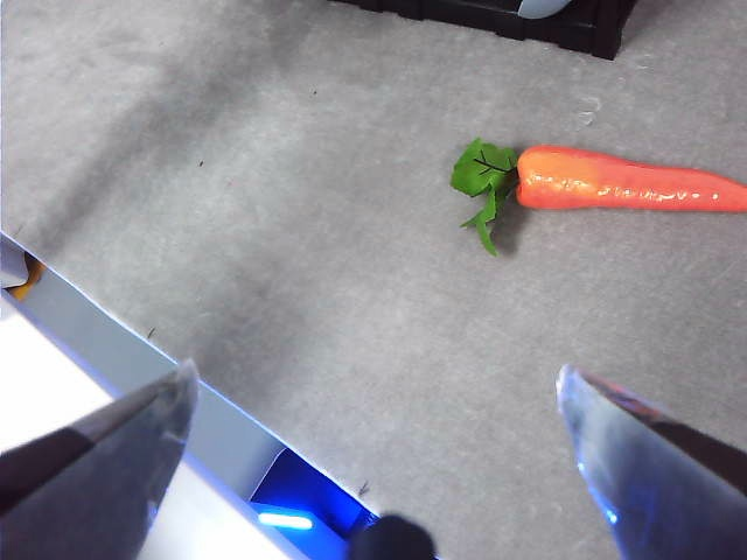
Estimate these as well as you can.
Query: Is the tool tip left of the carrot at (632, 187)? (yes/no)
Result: yes
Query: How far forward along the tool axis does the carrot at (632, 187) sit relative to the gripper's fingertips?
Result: about 20.0 cm
